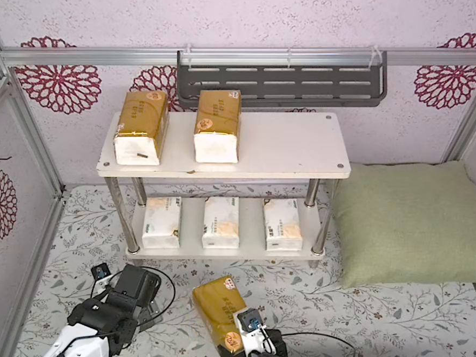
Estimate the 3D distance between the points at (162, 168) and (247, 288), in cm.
39.6
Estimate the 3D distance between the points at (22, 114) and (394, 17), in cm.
93.8
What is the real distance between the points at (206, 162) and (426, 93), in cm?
66.5
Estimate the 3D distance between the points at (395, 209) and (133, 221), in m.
0.676
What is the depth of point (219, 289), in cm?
79.4
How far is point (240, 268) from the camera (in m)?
1.050
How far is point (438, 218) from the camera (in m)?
0.979
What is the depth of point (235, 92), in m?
0.828
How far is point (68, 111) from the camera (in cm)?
108.2
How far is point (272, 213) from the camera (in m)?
1.025
